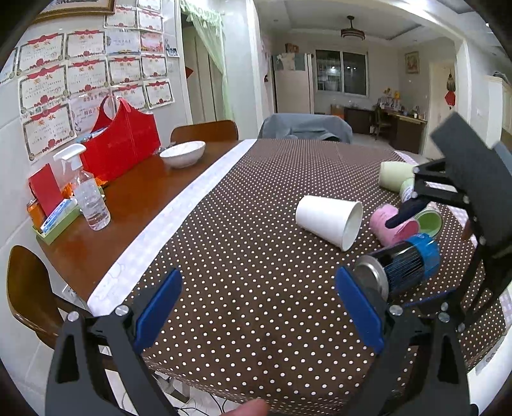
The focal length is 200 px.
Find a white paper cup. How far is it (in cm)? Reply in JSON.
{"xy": [335, 220], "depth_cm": 24.4}
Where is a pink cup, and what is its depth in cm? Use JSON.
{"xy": [388, 237], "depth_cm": 23.8}
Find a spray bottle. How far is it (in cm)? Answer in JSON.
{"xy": [100, 221], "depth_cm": 36.5}
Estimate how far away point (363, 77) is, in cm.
335.3
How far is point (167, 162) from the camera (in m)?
0.60
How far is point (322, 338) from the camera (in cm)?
16.6
